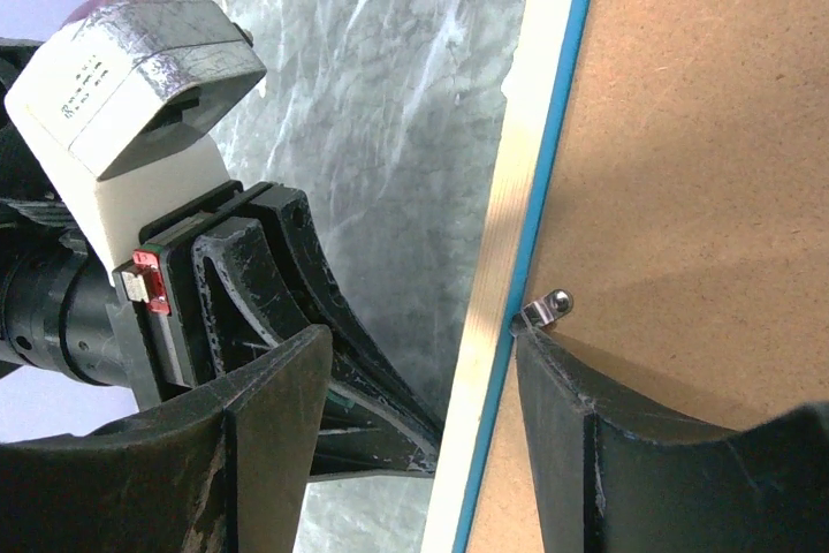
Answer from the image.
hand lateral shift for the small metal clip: Right: 1.4 inches.
